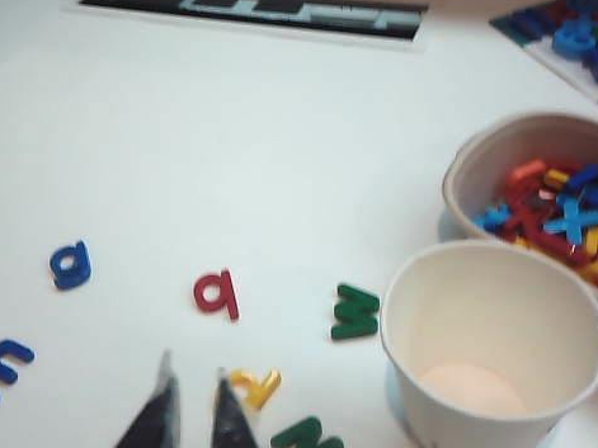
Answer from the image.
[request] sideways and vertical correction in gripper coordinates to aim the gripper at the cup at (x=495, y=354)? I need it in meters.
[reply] Move 0.117 meters to the right and 0.128 meters down.
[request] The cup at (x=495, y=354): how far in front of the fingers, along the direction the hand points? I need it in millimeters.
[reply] Roughly 117 millimeters ahead of the tips.
